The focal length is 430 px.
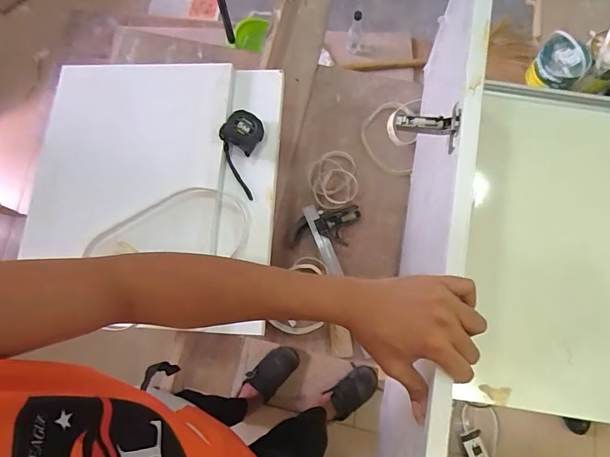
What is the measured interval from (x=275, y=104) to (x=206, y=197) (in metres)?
0.22

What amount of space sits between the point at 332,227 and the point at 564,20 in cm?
174.1

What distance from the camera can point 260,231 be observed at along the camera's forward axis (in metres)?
0.77

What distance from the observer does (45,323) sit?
0.38 m

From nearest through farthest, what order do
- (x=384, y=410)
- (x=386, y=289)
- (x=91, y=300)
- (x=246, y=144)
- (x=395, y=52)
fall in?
(x=91, y=300), (x=386, y=289), (x=246, y=144), (x=384, y=410), (x=395, y=52)

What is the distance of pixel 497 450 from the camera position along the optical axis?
1.48 m

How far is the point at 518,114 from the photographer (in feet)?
2.90

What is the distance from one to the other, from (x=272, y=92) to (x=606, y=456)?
1594 millimetres

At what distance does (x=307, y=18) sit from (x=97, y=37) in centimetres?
129.6

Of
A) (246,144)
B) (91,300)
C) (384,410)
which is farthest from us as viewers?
(384,410)

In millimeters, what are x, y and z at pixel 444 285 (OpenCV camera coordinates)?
(145, 60, 446)

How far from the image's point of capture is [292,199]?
88.7 centimetres

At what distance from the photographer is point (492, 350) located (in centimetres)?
80.8

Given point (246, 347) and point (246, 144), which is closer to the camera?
point (246, 144)

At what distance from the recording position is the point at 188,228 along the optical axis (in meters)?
0.76

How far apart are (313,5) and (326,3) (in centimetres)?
3.0

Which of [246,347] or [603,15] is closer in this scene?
[246,347]

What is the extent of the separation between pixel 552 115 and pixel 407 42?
1068mm

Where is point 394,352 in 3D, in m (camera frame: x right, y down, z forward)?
(0.091, 0.126, 0.434)

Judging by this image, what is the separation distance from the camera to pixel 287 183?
2.916ft

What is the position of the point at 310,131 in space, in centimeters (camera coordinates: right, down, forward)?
(1.1, -20.6, 90.9)

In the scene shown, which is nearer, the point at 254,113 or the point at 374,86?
the point at 254,113

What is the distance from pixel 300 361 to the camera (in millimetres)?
1529
